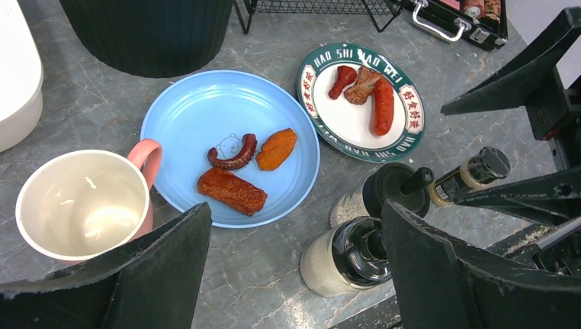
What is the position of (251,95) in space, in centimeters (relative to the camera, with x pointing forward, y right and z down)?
(42.5, -4.9, -8.7)

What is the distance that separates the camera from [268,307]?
336mm

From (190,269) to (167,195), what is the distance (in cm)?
22.7

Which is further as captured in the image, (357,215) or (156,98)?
(156,98)

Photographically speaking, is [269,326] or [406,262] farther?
[269,326]

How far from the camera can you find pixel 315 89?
0.464 m

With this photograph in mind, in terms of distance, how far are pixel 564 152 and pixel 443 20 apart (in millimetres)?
442

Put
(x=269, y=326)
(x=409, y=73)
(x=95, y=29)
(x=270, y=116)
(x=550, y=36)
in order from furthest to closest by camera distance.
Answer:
(x=409, y=73) > (x=270, y=116) > (x=95, y=29) > (x=269, y=326) > (x=550, y=36)

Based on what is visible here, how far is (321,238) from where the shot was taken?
32.1cm

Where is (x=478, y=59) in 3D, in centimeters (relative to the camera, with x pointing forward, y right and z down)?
(62.9, 36.5, -20.3)

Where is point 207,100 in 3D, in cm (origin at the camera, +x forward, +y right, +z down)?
(40.7, -10.1, -7.8)

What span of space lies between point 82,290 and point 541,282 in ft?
0.281

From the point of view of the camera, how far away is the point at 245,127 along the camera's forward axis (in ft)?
1.348

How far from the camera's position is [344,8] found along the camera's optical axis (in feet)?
1.885

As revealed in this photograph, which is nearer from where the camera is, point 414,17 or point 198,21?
point 198,21

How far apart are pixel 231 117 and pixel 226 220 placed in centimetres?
13.3

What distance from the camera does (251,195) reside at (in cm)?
35.4

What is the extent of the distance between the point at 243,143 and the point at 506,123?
0.481 m

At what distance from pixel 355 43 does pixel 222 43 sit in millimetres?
224

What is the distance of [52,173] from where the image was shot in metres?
0.243

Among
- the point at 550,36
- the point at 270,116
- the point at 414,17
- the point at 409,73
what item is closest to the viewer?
the point at 550,36

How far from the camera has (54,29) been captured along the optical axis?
0.400 m

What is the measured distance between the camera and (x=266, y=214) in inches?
14.30
